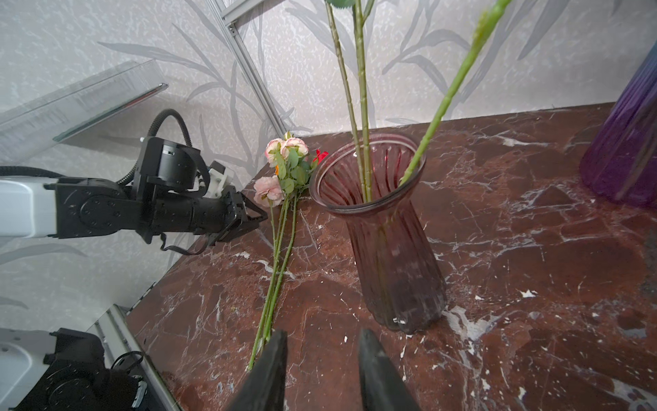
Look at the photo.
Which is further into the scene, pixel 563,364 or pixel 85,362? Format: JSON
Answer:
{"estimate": "pixel 85,362"}
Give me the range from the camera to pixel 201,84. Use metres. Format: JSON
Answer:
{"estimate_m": 0.708}
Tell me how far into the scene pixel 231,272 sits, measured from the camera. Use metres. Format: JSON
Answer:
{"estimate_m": 0.503}
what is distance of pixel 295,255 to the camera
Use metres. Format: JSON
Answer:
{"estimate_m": 0.461}
